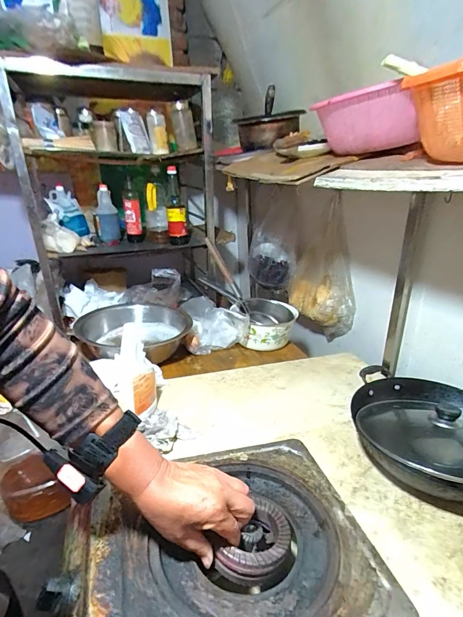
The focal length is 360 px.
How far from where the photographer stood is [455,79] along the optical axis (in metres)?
0.522

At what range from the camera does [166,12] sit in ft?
5.779

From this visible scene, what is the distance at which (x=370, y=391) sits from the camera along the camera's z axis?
787mm

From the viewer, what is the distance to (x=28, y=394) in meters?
0.344

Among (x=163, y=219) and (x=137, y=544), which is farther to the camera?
(x=163, y=219)

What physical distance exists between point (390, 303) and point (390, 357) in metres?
0.177

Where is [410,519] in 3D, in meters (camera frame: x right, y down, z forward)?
(0.296, 0.350, 0.560)

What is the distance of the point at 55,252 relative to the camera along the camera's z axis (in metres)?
1.354

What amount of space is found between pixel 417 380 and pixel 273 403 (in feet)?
1.095

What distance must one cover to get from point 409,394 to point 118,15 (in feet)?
5.810

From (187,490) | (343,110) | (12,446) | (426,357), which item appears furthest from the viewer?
(12,446)

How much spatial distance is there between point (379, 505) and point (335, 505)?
0.600ft

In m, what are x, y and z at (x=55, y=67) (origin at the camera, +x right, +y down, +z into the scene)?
(-0.526, -0.705, 1.185)

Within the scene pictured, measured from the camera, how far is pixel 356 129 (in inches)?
33.58

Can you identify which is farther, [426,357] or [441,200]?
[426,357]

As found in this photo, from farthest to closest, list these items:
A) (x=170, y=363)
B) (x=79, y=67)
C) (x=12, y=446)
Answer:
(x=12, y=446) → (x=79, y=67) → (x=170, y=363)

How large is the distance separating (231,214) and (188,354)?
1093mm

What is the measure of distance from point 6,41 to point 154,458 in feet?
4.482

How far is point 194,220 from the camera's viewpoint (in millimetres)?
1817

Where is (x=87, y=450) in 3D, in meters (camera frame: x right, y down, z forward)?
(-0.146, 0.146, 0.356)

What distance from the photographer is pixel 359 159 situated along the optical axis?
86.6 cm

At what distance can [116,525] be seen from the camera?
16.56 inches
